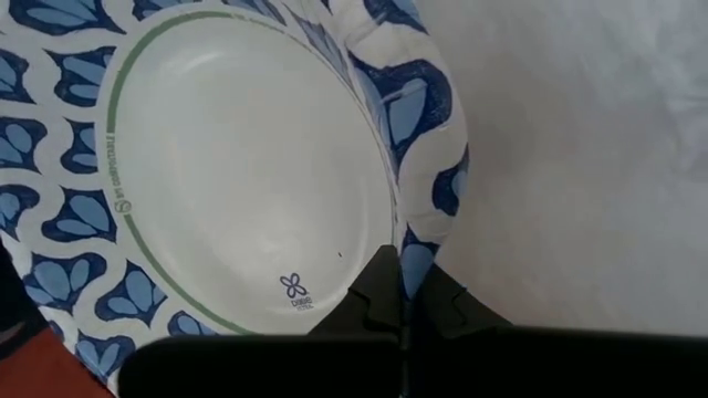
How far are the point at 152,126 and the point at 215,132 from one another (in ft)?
0.10

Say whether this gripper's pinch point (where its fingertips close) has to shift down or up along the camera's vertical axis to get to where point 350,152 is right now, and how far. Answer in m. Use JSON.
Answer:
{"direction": "up", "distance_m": 0.038}

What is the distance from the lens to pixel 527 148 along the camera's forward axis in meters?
0.12

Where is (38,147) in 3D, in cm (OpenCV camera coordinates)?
(-13.3, -2.3, 14.8)

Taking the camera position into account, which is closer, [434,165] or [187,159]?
[434,165]

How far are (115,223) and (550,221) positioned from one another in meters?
0.18

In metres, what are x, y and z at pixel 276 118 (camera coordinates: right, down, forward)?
(-0.032, -0.033, 0.140)

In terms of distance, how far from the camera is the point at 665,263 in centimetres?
12.3

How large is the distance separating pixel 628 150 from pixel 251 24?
131mm

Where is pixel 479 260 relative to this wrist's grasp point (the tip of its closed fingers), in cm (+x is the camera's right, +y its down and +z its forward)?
(3.8, 0.4, 3.7)

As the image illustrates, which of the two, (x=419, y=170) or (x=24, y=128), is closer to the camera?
(x=419, y=170)

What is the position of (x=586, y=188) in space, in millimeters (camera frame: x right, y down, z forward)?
(78, -5, 122)

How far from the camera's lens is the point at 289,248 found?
156mm

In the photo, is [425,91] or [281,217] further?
[281,217]

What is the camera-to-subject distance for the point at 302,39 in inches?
4.73

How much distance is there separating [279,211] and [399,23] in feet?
0.32

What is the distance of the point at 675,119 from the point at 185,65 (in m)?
0.17

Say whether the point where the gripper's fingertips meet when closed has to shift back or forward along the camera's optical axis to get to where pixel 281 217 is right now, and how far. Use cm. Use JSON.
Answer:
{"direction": "forward", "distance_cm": 4.5}

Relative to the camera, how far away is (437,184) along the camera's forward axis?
0.260 ft

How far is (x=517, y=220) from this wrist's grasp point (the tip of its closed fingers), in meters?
0.06

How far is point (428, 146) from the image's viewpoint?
0.08 m

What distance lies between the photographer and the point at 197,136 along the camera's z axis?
15.4 centimetres

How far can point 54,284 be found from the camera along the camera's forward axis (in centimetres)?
14.7

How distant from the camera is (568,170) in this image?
122 millimetres

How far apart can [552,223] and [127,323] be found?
0.18 meters
